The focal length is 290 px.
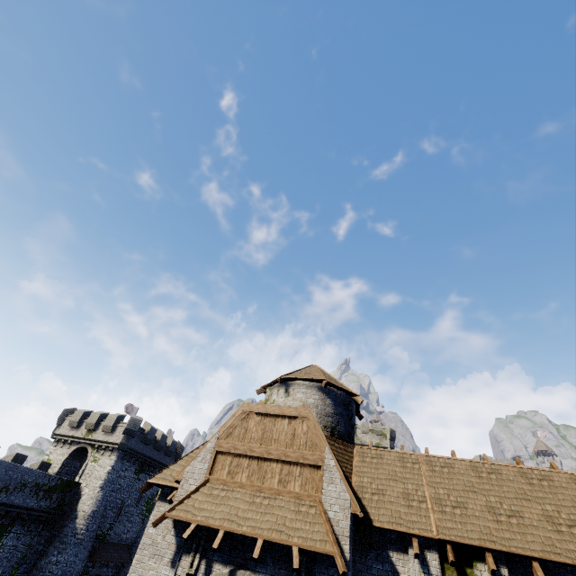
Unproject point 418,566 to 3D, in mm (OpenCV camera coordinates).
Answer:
(4544, 9732, 10062)

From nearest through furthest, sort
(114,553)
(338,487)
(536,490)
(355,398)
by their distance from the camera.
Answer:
1. (338,487)
2. (536,490)
3. (355,398)
4. (114,553)

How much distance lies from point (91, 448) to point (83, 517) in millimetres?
6748

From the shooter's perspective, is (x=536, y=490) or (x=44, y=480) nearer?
(x=536, y=490)

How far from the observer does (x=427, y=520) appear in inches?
424

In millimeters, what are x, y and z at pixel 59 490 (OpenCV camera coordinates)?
(-21859, 19445, 27594)

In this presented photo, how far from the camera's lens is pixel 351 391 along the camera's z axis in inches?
664

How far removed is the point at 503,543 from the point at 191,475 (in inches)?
443

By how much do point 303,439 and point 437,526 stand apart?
569cm

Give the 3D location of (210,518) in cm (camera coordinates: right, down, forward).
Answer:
(-256, 759, 947)

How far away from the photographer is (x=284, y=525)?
905 centimetres

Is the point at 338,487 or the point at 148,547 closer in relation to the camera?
the point at 338,487

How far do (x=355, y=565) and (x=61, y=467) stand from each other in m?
35.5

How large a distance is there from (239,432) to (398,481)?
7.20m

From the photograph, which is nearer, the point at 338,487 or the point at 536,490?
the point at 338,487

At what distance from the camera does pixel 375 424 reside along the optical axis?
168 feet

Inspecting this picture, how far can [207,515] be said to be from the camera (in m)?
9.58

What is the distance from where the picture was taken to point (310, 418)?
11.6m

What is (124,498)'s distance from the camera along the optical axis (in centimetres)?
3148

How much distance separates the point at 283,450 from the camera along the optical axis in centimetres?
1098

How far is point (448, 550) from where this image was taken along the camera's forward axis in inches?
389

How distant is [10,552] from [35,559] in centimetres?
291

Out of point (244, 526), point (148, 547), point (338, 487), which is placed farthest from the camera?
point (148, 547)
